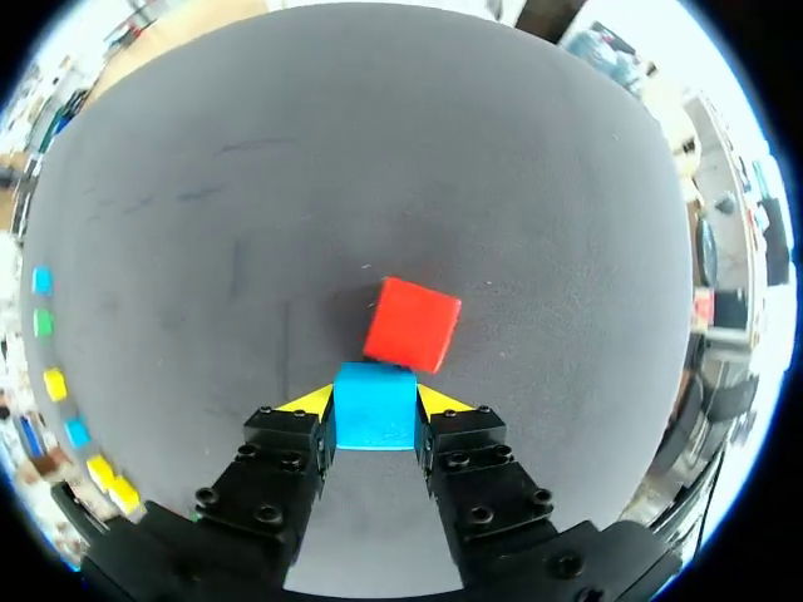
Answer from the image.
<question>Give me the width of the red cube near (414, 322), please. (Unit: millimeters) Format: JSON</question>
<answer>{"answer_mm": 30}</answer>
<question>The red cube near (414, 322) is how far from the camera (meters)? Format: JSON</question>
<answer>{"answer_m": 0.097}</answer>
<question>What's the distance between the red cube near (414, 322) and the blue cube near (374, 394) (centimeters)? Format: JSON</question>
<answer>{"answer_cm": 3.0}</answer>
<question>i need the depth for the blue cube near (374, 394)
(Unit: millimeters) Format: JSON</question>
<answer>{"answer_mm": 90}</answer>
